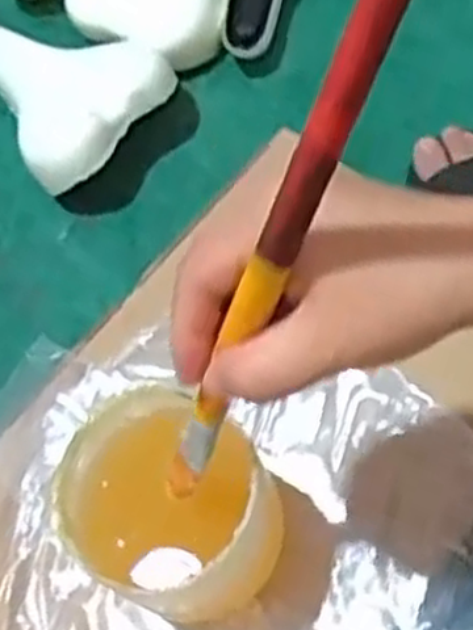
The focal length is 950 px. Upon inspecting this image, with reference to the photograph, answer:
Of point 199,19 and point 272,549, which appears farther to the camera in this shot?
point 199,19

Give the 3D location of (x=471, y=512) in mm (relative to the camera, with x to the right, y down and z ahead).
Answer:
(121, 102, 480)

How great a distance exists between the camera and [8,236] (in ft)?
2.948

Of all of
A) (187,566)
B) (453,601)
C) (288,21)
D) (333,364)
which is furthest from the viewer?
(288,21)

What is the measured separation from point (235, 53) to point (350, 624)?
2.012 feet

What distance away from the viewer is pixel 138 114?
0.862 m

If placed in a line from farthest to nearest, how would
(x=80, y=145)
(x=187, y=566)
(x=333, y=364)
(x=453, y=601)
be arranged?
1. (x=80, y=145)
2. (x=453, y=601)
3. (x=187, y=566)
4. (x=333, y=364)

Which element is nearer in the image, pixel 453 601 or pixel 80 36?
pixel 453 601

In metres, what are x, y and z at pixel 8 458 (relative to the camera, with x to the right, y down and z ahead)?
(-0.121, 0.078, 0.522)

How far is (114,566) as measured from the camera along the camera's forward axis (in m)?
0.418

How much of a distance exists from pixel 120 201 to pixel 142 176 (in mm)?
31

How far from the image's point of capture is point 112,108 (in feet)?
2.795

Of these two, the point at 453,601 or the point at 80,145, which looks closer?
the point at 453,601

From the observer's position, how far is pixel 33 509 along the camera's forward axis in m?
0.517

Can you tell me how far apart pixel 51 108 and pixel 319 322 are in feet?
2.067

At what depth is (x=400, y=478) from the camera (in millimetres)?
495

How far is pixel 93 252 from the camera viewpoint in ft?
2.922

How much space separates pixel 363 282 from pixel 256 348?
0.146 feet

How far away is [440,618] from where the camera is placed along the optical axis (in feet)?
1.505

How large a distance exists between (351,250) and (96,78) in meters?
0.629

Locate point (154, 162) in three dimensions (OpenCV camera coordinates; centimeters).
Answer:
(-7.5, -14.1, 90.6)

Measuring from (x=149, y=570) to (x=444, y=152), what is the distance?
498 mm

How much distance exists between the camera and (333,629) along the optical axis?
1.536 feet
